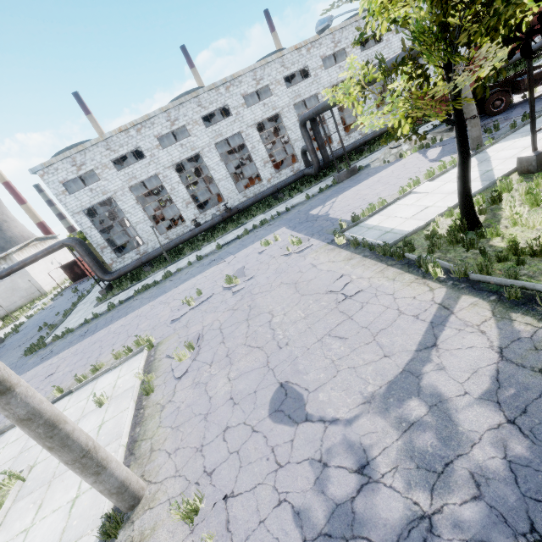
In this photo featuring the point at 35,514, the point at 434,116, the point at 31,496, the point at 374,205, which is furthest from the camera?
the point at 374,205

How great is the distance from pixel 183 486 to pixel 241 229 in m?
17.9

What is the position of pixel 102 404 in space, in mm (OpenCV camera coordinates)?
(-5265, 4157, 8445)

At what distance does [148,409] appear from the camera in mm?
7309

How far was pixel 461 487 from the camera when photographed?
332 cm

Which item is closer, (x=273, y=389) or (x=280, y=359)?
(x=273, y=389)

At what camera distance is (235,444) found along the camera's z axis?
5.22 m

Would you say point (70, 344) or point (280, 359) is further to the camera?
point (70, 344)

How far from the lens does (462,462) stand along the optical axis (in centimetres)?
351

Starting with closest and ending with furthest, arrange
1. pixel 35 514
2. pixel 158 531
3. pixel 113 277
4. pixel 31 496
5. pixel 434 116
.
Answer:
1. pixel 158 531
2. pixel 434 116
3. pixel 35 514
4. pixel 31 496
5. pixel 113 277

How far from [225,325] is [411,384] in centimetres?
615

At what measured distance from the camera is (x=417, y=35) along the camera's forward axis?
15.2ft

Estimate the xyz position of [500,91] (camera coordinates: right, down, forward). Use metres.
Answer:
(13.69, -10.67, 16.14)

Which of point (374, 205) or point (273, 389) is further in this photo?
point (374, 205)

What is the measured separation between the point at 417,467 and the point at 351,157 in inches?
1036

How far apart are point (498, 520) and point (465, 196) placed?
23.1 feet

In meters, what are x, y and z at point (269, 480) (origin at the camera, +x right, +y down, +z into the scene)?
(-0.02, 3.39, 4.38)

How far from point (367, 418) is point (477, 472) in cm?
149

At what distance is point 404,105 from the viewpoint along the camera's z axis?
687cm

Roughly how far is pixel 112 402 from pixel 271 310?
18.6 ft

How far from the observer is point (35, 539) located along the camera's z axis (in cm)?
537

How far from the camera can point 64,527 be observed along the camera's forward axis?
5328 millimetres

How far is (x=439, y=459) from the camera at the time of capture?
3646mm
